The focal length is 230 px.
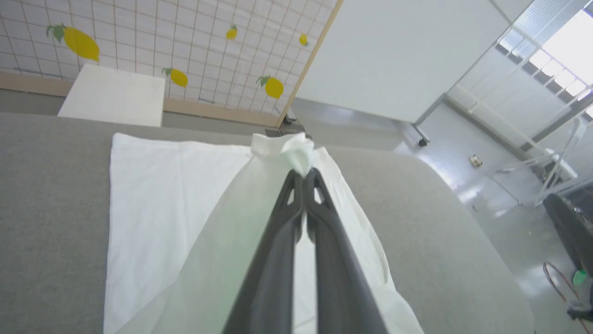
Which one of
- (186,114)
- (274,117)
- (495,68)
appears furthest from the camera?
(495,68)

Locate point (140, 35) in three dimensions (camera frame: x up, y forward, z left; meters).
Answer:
(0.355, 0.641, 0.446)

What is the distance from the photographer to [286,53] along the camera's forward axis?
2.656 feet

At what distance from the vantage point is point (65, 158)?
26.1 centimetres

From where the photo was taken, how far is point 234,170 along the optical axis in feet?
1.15

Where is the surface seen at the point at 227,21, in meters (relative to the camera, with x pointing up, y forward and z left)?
(0.414, 0.679, 0.202)

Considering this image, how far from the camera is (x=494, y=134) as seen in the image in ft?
9.41

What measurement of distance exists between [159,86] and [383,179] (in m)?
0.72

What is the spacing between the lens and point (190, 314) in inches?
7.80

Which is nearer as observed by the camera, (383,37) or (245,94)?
(245,94)

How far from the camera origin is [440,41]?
120.2cm

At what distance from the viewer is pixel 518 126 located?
2671mm

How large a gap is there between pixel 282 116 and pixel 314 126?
256 mm

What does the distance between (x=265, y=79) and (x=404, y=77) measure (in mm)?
909

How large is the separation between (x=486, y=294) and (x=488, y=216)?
1.35 metres

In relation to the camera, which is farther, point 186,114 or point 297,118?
point 297,118

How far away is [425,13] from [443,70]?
471 millimetres

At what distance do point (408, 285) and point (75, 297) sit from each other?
15.73 inches

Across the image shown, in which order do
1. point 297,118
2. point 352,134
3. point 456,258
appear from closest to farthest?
point 456,258
point 297,118
point 352,134

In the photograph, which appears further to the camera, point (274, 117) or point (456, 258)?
point (274, 117)

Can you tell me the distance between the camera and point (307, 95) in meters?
1.23

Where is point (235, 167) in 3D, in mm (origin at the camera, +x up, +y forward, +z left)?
(-14, 353, 92)

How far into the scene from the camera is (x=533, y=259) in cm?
131.3
